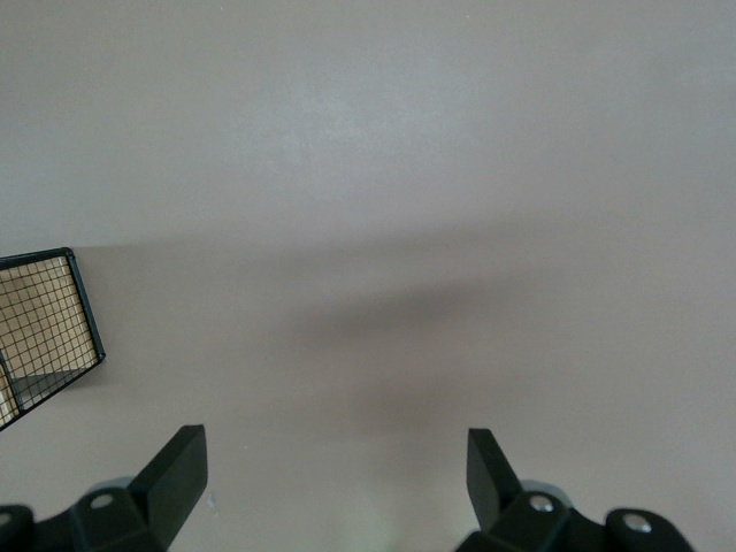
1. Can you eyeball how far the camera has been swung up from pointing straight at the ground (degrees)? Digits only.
13
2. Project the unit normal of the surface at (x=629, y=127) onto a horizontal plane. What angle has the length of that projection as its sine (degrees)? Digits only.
0
